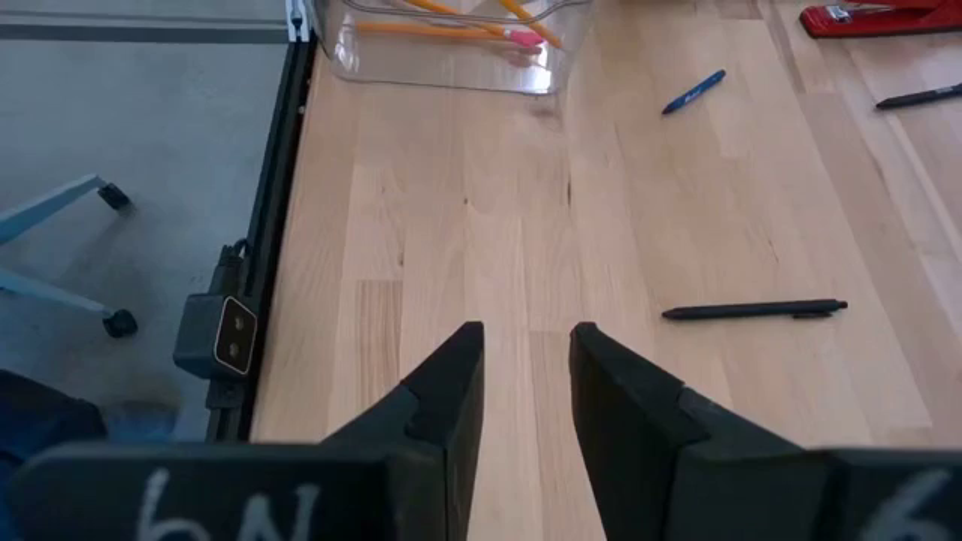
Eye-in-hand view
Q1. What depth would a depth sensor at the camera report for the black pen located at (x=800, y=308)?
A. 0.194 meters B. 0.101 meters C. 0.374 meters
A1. C

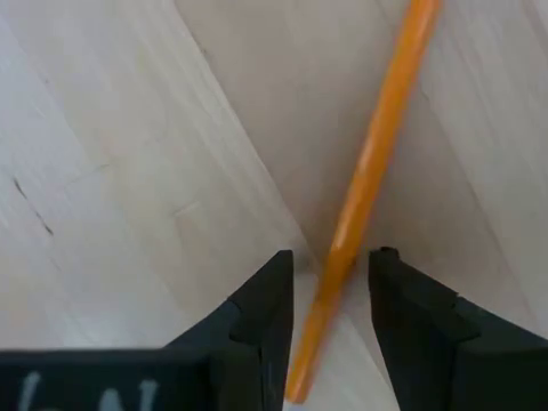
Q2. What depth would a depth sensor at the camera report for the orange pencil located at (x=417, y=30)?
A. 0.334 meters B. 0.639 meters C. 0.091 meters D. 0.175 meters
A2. C

